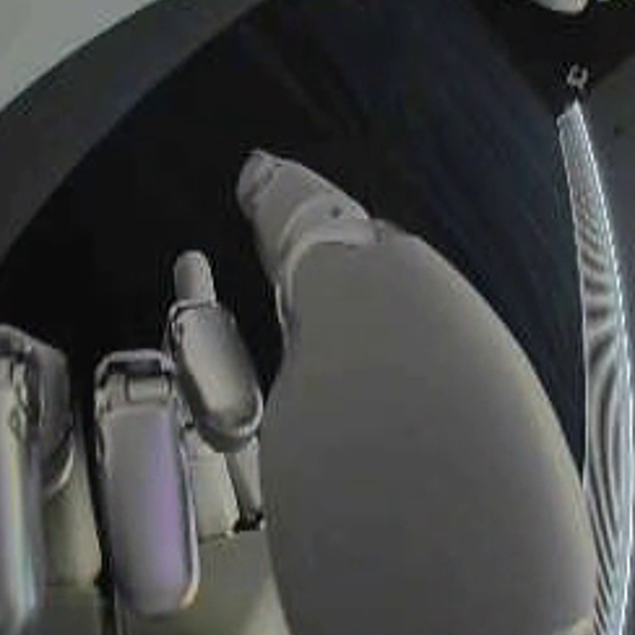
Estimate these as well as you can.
The camera's distance to the spot at x=6, y=212 comes out to 7.2 inches.
The spot at x=3, y=105 is at a depth of 4.9 inches.
In this image, the depth of the spot at x=84, y=27 is roughly 6.0 inches.
The spot at x=92, y=53 has a depth from the camera of 7.3 inches.
The depth of the spot at x=131, y=58 is 9.2 inches.
The spot at x=92, y=1 has a depth from the camera of 5.7 inches.
